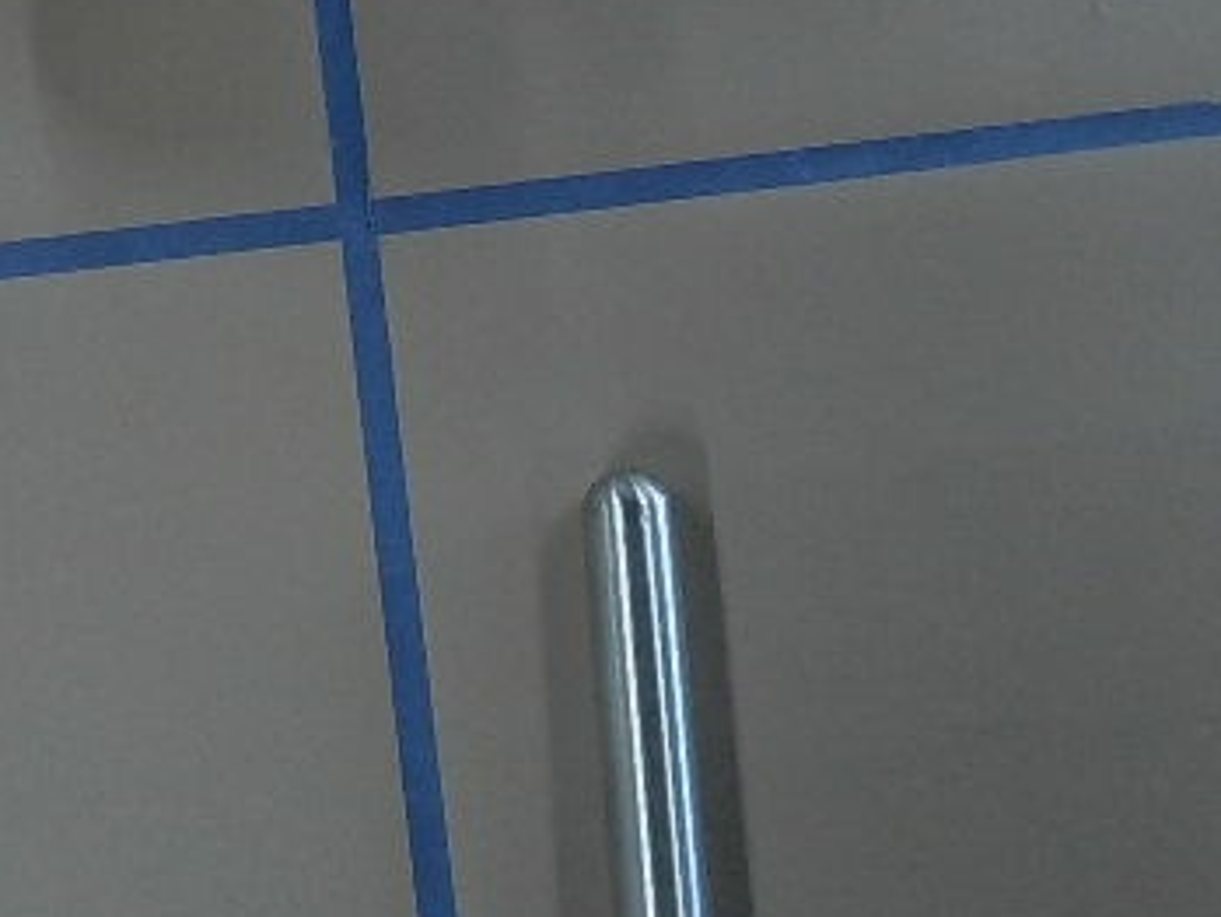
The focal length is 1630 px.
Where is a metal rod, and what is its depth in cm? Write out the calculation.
Pixel: (631, 512)
Opposite edges: (609, 805), (699, 797)
Span in pixels = sqrt((699 - 609)^2 + (805 - 797)^2) = 90 px
Real span ≈ 2.3 cm
Depth = focal length * real span / span in pixels = 1630 * 2.3 / 90 = 41.7 cm
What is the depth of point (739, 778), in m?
0.422
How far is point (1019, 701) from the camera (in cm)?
42.4
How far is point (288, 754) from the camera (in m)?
0.420
